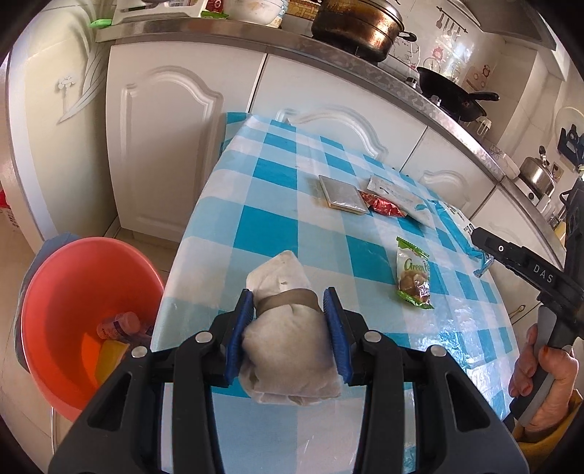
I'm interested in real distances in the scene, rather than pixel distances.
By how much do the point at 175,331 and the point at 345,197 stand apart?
0.800 ft

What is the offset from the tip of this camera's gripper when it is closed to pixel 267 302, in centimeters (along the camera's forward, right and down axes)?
(-2.2, -1.0, -0.3)

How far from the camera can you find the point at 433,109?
1.225 ft

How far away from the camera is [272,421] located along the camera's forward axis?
0.098m

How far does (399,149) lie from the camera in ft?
1.594

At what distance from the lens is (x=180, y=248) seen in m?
0.164

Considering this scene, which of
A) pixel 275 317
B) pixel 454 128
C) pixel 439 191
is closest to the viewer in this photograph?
pixel 275 317

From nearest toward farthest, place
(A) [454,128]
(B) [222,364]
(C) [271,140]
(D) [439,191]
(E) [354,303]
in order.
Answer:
(B) [222,364] < (E) [354,303] < (C) [271,140] < (A) [454,128] < (D) [439,191]

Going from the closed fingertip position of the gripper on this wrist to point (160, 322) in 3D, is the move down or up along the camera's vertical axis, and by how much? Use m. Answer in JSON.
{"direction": "down", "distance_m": 0.018}

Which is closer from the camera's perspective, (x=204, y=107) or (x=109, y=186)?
(x=204, y=107)

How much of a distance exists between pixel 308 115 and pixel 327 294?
0.442 meters

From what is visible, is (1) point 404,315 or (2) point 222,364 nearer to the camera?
(2) point 222,364

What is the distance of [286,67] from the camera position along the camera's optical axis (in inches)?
14.04

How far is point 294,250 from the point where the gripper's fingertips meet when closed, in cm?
7.3

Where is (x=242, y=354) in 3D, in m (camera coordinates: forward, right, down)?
(0.087, -0.020, 0.051)

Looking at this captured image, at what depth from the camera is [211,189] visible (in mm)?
219

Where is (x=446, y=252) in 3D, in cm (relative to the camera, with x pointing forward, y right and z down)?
(32.5, 28.0, 2.6)

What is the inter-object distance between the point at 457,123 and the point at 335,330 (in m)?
0.597

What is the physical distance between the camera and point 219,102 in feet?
1.335

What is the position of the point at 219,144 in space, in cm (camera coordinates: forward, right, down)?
(48.0, -16.5, -22.3)

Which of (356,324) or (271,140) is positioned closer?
(356,324)

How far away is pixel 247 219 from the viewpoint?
204 millimetres

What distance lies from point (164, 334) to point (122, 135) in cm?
58.7

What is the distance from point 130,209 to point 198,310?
688mm

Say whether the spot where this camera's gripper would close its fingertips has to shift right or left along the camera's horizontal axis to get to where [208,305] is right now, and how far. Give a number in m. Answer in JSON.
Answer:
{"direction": "left", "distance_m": 0.053}

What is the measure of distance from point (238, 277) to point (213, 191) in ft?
0.335

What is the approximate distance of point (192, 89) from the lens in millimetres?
376
